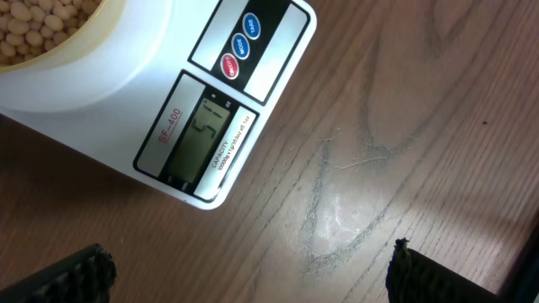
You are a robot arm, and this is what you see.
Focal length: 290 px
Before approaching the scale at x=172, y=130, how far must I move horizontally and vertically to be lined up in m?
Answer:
left: 0.050 m, up: 0.010 m
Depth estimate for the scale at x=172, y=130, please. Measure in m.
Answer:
approx. 0.181 m
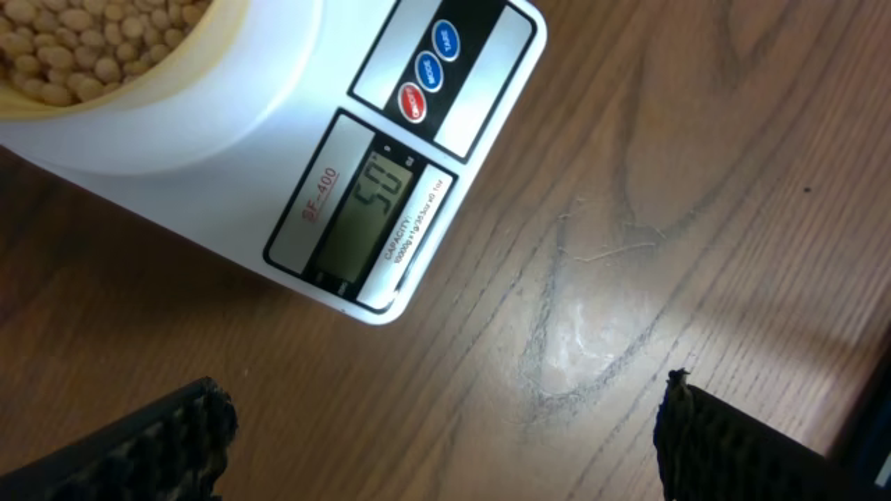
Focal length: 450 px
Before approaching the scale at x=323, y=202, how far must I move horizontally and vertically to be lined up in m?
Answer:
left: 0.049 m, up: 0.010 m
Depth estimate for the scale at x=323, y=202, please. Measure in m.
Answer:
approx. 0.180 m
